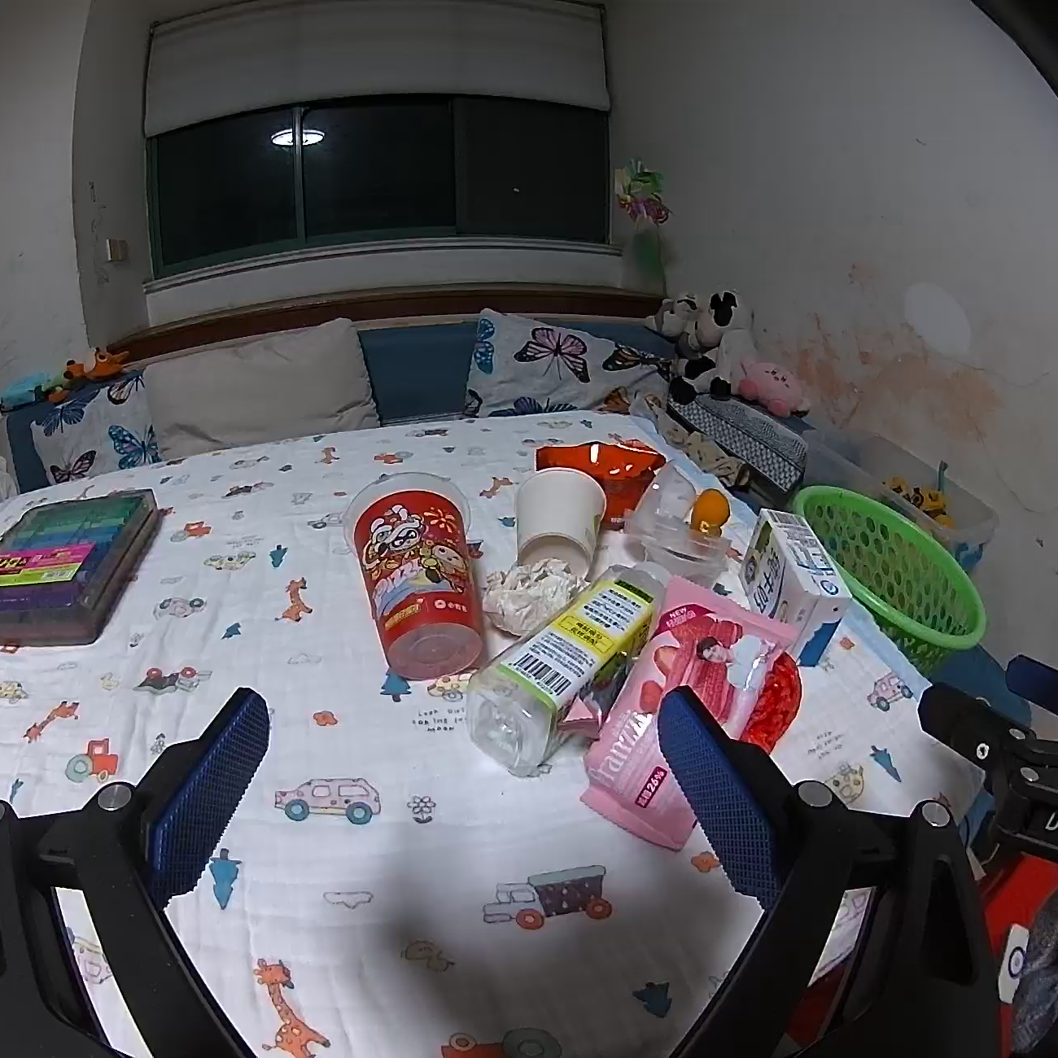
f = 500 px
**Question:** What's the red printed cup's width? (Unit: mm) Leave out the unit.
**Answer:** 64

**Question:** What size is the red printed cup along its longest edge? (Unit: mm) Leave out the unit.
**Answer:** 136

**Question:** The butterfly pillow at x=531, y=365 is how far from the camera? (Unit: mm) Leave out the unit.
**Answer:** 1268

**Question:** In this image, which is closer: the red printed cup or the white quilt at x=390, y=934?
**Answer:** white quilt

**Question:** Give the 3D distance separating the white quilt at x=390, y=934 and the butterfly pillow at x=531, y=365. (Unit: mm) Leave out the unit.
**Answer:** 1305

